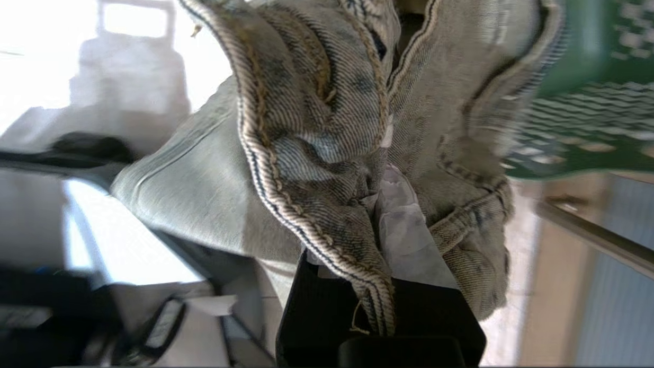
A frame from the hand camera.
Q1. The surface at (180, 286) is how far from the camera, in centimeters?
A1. Depth: 33.9 centimeters.

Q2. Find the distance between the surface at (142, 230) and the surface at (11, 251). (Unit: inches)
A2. I get 4.9 inches.

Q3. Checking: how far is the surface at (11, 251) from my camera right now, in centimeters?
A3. Close to 31.4 centimeters.

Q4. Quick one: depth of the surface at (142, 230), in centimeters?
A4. Looks like 31.0 centimeters.

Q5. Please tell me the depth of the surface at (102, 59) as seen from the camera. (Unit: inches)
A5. Roughly 19.7 inches from the viewpoint.

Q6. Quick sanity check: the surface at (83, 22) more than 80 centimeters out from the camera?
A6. No.

